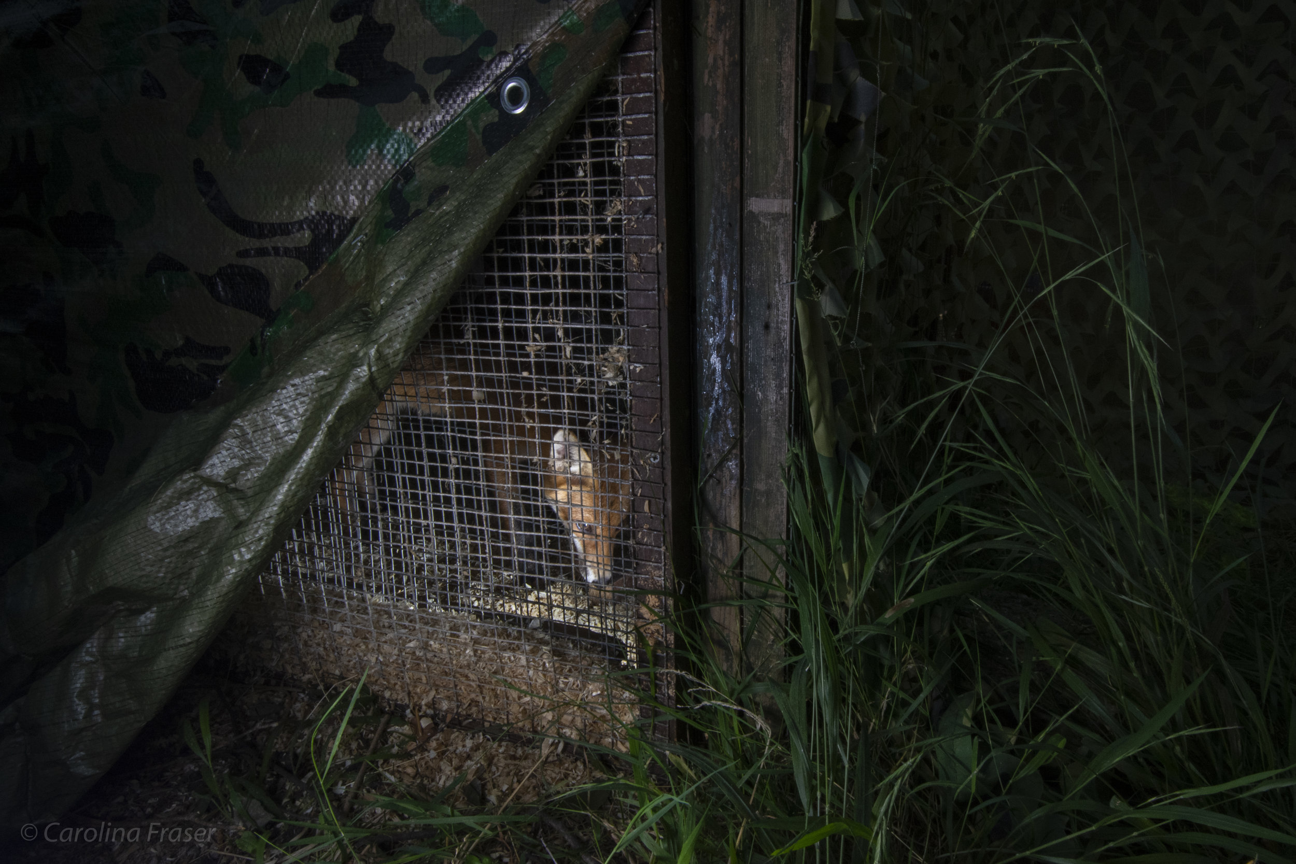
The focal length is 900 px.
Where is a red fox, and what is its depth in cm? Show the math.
Pixel: (506, 448)
Edge pixels: (389, 389), (628, 513)
Span in the image = sqrt((628 - 389)^2 + (513 - 389)^2) = 269 px
Actual span: about 36.0 cm
Distance = focal length * actual span / span in the image = 900 * 36.0 / 269 = 120.4 cm
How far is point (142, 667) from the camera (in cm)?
114.3
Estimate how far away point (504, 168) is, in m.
1.034
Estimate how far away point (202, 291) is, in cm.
115.7
